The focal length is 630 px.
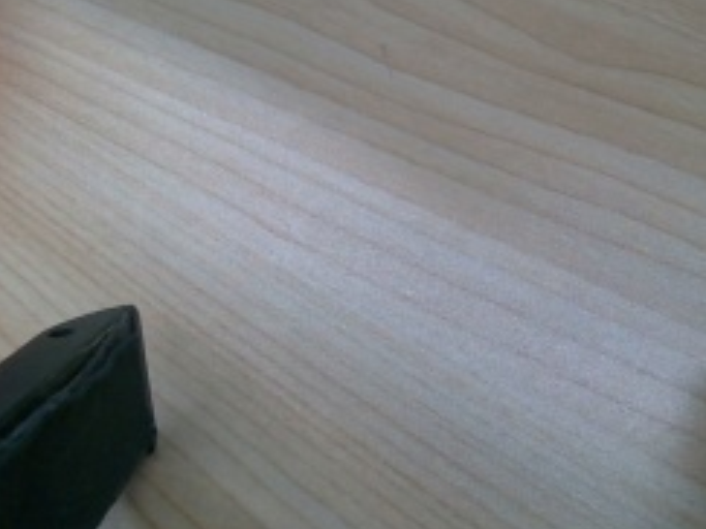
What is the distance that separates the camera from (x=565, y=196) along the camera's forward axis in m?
0.115

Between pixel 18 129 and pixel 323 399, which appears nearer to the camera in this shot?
pixel 323 399

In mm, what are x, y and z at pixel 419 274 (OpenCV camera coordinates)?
(12, 2, 110)

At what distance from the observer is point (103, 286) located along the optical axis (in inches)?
4.43

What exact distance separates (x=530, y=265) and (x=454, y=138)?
0.100ft

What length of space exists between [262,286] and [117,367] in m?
0.038

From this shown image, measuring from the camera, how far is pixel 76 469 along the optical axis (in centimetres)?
6.8

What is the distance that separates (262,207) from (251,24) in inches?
1.87

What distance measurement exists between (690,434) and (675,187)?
0.152ft

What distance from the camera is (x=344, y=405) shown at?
0.328 ft

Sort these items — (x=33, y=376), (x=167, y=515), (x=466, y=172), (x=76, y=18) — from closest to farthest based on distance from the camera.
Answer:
(x=33, y=376) → (x=167, y=515) → (x=466, y=172) → (x=76, y=18)

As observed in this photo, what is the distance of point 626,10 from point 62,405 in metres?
0.133

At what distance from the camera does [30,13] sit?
0.146 metres

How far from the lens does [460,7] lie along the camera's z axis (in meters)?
0.139

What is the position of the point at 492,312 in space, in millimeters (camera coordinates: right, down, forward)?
(24, 8, 106)

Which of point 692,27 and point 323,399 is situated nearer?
point 323,399

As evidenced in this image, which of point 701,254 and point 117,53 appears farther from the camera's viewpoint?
point 117,53

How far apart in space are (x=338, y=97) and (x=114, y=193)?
0.047 m

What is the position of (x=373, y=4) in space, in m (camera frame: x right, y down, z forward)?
(0.005, -0.057, 0.141)

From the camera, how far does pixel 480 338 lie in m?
0.104

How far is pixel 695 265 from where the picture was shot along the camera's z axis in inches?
4.20

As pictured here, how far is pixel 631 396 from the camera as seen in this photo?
97mm

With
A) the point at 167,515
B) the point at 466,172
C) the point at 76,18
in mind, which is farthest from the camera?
the point at 76,18
